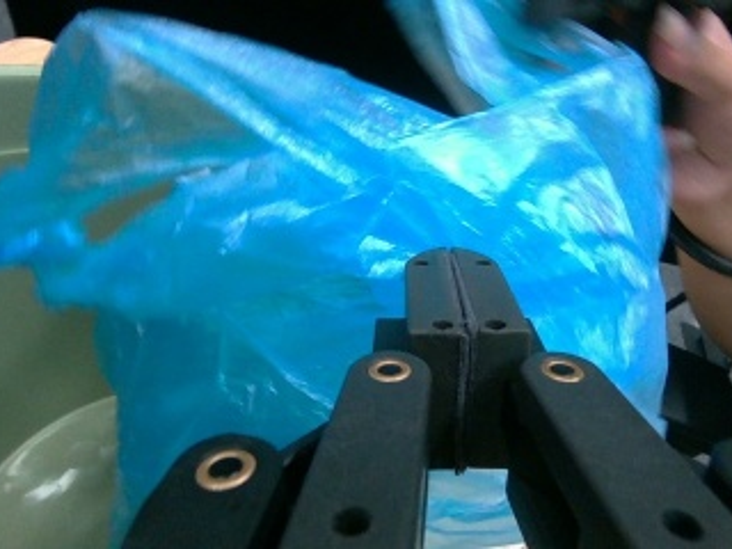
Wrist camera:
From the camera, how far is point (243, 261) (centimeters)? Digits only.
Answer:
11.6
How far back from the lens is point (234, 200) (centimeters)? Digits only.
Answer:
11.8
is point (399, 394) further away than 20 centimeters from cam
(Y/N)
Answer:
N.
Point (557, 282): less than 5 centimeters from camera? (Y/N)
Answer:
N.
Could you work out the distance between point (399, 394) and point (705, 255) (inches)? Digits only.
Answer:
12.5
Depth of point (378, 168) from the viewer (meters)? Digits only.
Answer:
0.119
